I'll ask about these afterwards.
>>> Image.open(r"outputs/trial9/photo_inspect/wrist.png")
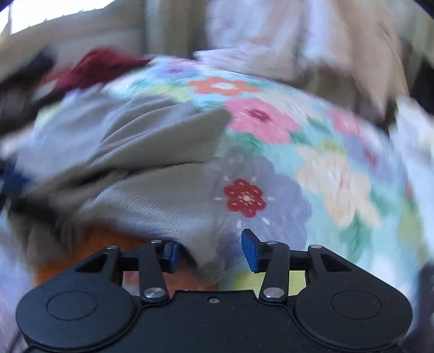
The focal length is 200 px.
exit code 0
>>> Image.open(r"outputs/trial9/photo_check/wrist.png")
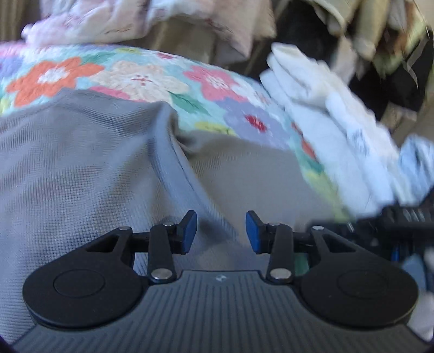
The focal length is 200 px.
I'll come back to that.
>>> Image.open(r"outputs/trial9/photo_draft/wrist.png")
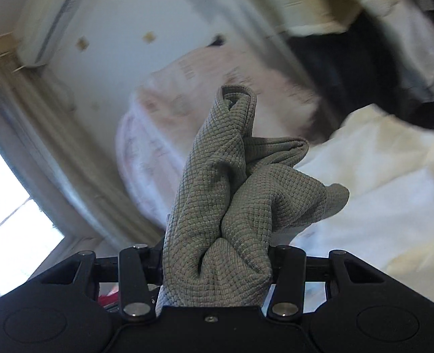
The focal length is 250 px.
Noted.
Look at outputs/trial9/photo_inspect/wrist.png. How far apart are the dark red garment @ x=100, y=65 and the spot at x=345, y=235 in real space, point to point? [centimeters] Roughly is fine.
Around 69 centimetres, point to point.
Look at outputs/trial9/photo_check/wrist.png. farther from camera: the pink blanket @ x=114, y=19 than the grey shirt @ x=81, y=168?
Yes.
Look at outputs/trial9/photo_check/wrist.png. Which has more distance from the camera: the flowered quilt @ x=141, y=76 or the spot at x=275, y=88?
The spot at x=275, y=88, it's more distant.
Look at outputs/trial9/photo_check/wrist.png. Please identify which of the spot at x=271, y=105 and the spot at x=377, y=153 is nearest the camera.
Pretty sure it's the spot at x=377, y=153.
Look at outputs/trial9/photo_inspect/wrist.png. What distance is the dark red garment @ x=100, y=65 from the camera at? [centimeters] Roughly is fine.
Maybe 44 centimetres.
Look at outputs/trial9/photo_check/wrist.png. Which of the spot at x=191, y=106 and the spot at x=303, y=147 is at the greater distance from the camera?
The spot at x=303, y=147 is further away.
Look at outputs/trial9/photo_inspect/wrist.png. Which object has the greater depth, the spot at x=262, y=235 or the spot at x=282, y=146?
The spot at x=282, y=146 is the farther one.
